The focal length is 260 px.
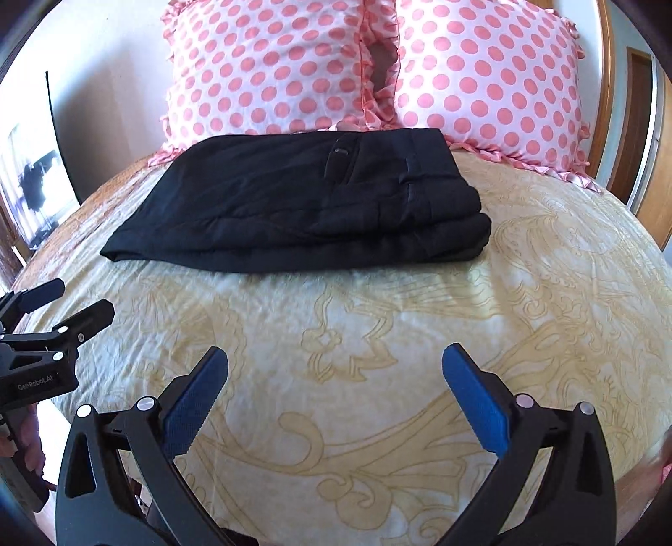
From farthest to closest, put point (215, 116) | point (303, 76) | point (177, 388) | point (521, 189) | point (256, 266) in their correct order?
point (215, 116), point (303, 76), point (521, 189), point (256, 266), point (177, 388)

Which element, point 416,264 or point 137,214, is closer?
point 416,264

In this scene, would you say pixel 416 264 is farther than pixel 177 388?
Yes

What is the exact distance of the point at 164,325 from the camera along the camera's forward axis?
135 millimetres

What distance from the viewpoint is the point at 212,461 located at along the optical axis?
0.272ft

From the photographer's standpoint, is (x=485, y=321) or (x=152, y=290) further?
(x=152, y=290)

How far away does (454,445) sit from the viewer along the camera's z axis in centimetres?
8.5

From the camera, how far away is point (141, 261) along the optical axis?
184 millimetres

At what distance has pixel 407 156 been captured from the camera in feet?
0.757

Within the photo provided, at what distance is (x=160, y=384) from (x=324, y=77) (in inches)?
17.44

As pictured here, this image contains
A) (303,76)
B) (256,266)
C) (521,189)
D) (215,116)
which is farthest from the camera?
(215,116)

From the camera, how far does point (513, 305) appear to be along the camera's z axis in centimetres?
13.2

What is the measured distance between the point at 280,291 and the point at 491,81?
413 mm

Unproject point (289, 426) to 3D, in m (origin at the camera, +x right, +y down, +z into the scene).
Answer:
(-0.020, 0.067, 0.097)

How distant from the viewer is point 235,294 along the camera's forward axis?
15.2 centimetres

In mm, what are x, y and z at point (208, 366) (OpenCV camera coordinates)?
(-49, 36, 88)

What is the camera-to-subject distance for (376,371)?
11.6cm

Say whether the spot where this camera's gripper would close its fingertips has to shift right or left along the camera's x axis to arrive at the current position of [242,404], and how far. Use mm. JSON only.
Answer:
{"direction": "left", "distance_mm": 44}

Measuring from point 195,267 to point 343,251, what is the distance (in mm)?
107

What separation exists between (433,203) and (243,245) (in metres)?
0.119

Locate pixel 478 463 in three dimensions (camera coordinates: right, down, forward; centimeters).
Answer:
(6.2, 8.2, 7.7)

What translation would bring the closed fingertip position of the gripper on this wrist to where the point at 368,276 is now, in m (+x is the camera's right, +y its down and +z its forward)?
(0.019, -0.035, 0.031)

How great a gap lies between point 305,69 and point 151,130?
0.513 m

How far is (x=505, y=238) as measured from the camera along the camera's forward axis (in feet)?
0.593

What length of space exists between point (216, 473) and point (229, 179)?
0.765 feet

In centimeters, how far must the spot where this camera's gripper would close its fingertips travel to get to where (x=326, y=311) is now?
2.1

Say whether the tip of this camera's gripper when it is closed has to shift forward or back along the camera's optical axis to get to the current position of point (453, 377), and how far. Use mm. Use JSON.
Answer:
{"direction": "back", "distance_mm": 36}
